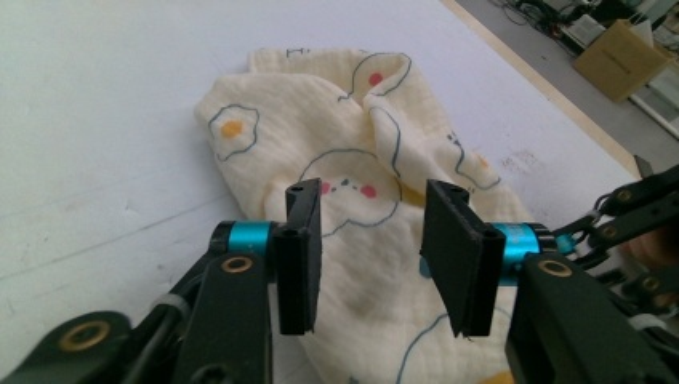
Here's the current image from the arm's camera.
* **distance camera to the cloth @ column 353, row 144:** 0.163 m.
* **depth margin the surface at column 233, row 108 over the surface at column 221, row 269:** 0.096 m.
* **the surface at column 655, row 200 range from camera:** 0.186 m.
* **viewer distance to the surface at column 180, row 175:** 0.161 m.
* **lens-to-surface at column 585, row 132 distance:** 0.378 m.
